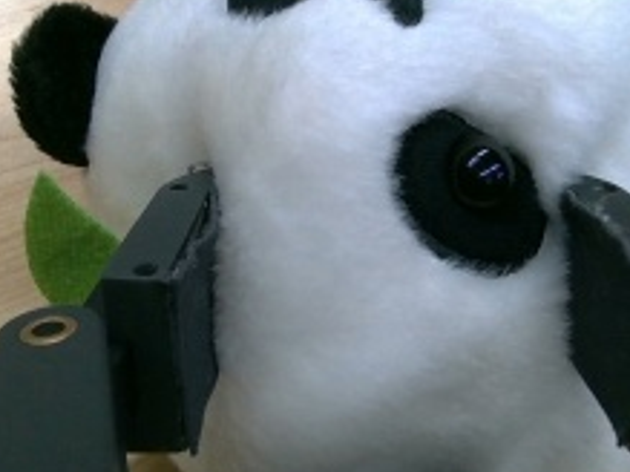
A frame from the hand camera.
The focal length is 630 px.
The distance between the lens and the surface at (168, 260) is 7.0 cm.
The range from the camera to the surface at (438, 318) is 7.8 cm.
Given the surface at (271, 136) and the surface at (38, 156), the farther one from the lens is the surface at (38, 156).
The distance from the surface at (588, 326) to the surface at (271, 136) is 4.7 cm.
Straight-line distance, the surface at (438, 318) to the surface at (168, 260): 3.3 cm.
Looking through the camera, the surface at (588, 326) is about 7.8 cm away.
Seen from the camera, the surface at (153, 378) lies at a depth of 7.0 cm.
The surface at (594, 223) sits 7.5 cm from the camera.
